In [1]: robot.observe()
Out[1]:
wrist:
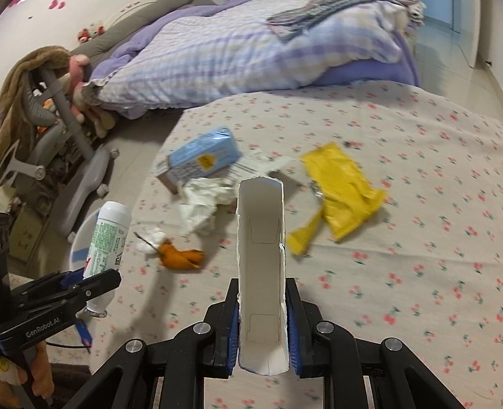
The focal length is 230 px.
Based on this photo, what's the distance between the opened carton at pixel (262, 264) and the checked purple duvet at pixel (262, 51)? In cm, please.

43.9

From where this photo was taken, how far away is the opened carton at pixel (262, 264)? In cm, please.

9.4

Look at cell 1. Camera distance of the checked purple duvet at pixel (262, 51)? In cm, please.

37.8

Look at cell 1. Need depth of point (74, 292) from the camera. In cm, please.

13.1

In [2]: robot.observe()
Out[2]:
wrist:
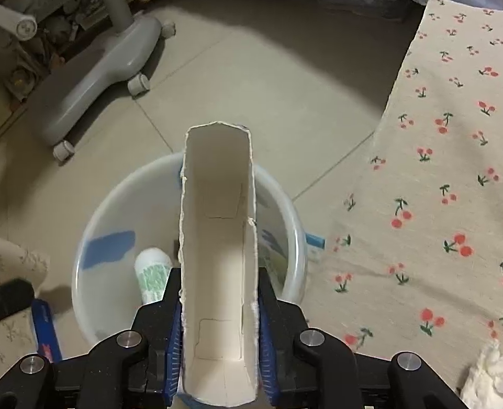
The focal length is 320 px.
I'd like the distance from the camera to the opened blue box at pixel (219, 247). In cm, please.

10.2

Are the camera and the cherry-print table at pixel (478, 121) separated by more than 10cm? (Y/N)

Y

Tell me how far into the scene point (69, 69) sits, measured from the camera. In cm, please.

95.8

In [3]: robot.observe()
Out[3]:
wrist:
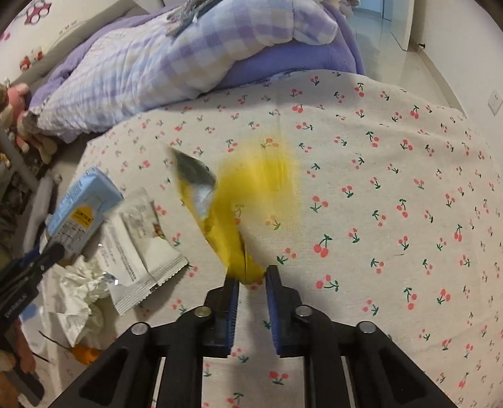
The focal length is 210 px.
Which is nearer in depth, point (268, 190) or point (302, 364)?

point (302, 364)

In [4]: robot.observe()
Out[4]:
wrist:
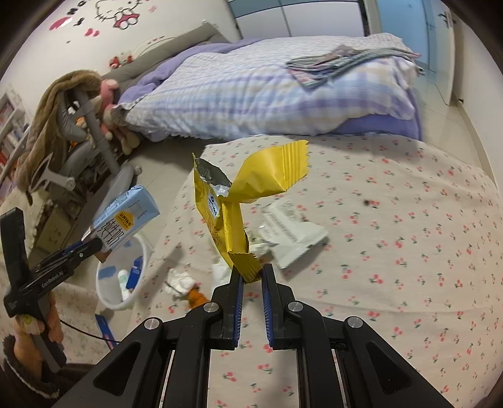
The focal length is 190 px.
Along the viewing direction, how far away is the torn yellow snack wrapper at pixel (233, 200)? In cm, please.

9.9

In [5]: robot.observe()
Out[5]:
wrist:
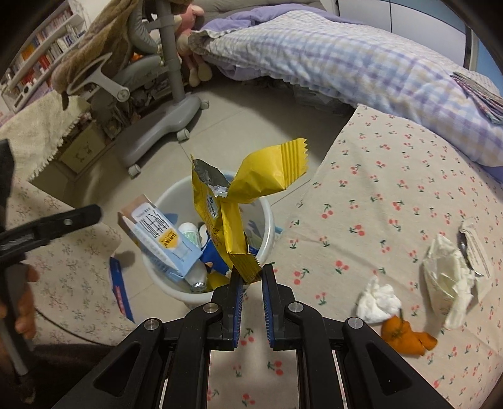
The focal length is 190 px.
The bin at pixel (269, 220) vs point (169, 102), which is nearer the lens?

bin at pixel (269, 220)

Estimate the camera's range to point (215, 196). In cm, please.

11.0

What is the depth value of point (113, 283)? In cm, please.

50.8

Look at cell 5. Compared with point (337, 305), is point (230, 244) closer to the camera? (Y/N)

Y

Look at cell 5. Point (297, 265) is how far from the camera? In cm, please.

18.5

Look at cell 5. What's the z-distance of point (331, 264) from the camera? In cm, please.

17.3

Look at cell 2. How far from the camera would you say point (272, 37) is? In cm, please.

81.7

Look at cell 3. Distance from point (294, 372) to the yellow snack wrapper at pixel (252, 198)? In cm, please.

14.3

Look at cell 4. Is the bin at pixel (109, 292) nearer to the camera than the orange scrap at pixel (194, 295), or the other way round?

orange scrap

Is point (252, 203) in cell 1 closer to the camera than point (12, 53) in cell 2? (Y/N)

Y

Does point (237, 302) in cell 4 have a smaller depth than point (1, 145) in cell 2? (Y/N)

Y

